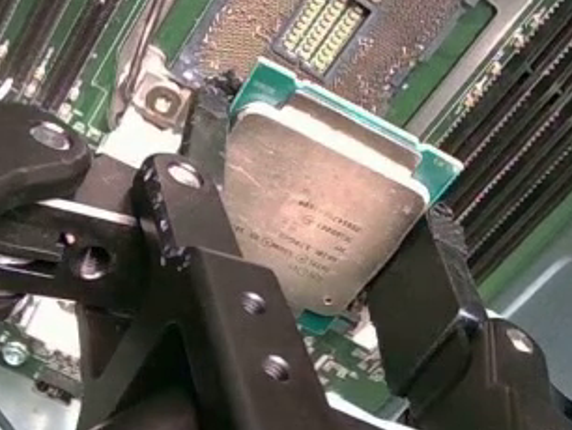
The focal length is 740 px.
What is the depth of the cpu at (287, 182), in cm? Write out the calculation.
Real span ≈ 3.9 cm
Edges: (226, 147), (397, 247)
Span in the image = √((397 - 226)² + (247 - 147)²) = 198 px
Depth = focal length · real span / span in the image = 740 · 3.9 / 198 = 14.6 cm
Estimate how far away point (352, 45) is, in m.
0.18
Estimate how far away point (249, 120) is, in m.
0.13
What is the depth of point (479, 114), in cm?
18.7
